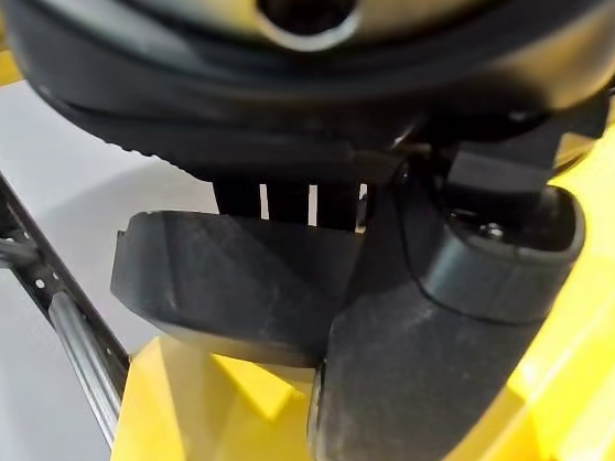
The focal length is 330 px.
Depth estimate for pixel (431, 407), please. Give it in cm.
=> approximately 7.1cm
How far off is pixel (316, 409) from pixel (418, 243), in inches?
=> approximately 2.1in
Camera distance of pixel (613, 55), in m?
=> approximately 0.053m
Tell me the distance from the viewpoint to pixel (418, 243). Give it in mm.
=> approximately 65mm
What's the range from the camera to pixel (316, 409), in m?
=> approximately 0.086m
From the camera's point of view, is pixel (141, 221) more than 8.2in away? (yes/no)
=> no
